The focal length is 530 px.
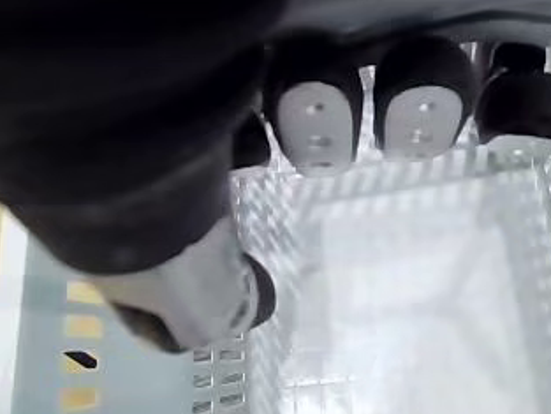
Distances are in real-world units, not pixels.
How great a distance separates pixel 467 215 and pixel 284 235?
12.9 cm

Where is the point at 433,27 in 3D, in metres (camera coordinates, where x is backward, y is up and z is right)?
(-0.077, 0.027, 0.024)

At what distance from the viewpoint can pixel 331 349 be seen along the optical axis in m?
0.358

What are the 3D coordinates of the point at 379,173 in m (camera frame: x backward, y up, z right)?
(-0.387, 0.025, 0.077)

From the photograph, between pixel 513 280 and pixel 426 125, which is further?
pixel 513 280

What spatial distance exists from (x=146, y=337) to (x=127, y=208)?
3.8cm

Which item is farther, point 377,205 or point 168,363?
point 377,205

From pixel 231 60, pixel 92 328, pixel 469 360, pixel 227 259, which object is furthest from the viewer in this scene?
pixel 469 360

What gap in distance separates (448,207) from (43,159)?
336 mm

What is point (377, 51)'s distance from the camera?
0.082m

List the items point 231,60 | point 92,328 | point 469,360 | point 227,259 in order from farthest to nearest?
point 469,360
point 92,328
point 227,259
point 231,60

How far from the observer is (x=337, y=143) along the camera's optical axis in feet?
0.303

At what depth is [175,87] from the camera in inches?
2.44

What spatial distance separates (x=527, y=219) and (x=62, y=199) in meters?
0.338

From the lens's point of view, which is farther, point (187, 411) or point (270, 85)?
point (187, 411)

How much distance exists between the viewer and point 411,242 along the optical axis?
36.7cm

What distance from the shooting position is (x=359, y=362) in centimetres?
35.3

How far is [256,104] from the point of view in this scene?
0.081 metres

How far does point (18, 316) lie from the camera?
0.632ft

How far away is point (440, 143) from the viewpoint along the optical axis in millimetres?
94

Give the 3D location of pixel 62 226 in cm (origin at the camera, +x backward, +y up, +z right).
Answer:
(-7.3, -0.2, -2.8)

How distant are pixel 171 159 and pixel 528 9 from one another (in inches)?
2.11

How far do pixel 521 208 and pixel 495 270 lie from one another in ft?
0.149
